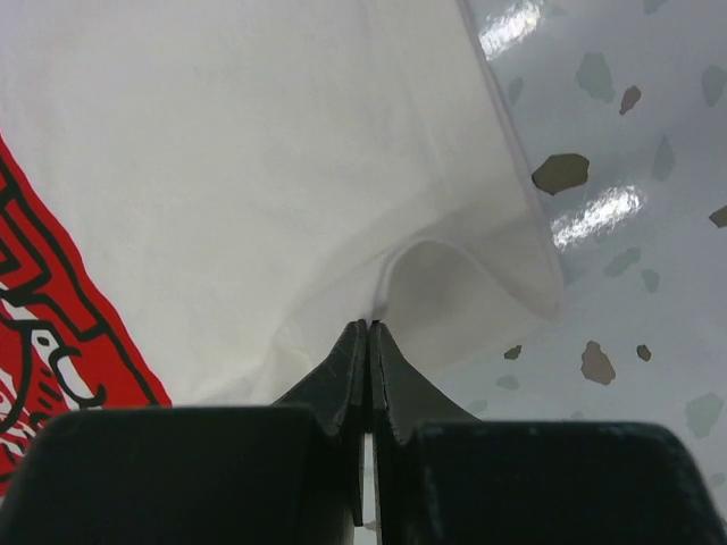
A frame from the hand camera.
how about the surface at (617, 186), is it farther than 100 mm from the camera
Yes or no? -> Yes
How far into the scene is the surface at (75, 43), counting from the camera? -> That's 191 mm.
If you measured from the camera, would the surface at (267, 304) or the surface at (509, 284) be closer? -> The surface at (509, 284) is closest.
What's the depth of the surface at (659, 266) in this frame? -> About 162 mm from the camera.
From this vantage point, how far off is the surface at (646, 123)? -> Approximately 146 mm.
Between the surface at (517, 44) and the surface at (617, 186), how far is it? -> roughly 60 mm
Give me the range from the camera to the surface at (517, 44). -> 148 mm from the camera.
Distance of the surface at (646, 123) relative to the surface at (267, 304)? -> 170 mm or so.
